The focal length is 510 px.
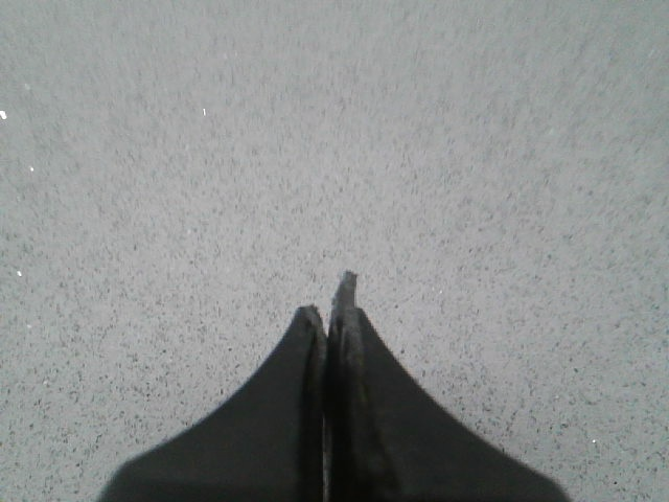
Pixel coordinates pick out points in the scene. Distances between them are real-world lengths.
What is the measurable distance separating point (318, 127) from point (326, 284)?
0.162m

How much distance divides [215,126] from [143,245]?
0.441ft

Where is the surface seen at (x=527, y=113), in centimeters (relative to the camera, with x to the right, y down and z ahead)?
(17.5, -10.4, 46.9)

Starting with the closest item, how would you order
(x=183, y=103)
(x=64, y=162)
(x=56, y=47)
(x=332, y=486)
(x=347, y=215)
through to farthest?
(x=332, y=486), (x=347, y=215), (x=64, y=162), (x=183, y=103), (x=56, y=47)

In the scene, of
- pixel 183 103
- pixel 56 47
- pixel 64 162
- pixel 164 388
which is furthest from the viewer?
pixel 56 47

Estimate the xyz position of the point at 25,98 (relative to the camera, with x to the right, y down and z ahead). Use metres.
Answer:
(-0.306, -0.127, 0.510)

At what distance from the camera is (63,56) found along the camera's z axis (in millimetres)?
540

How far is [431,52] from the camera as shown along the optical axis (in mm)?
518

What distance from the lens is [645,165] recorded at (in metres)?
0.431

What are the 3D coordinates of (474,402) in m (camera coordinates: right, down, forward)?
(0.090, 0.113, 0.335)

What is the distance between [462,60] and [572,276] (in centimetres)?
24.5

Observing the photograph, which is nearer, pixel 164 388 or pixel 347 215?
pixel 164 388

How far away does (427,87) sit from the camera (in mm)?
494

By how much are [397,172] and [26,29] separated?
446 millimetres

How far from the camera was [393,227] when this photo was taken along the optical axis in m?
0.410

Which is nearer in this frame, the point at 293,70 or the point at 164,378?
the point at 164,378

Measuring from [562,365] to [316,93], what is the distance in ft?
1.042

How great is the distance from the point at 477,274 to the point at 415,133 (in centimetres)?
14.8

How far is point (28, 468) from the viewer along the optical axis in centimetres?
32.6

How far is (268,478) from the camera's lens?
0.056 m

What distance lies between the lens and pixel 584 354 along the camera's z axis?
348mm

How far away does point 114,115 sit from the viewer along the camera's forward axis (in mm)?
492
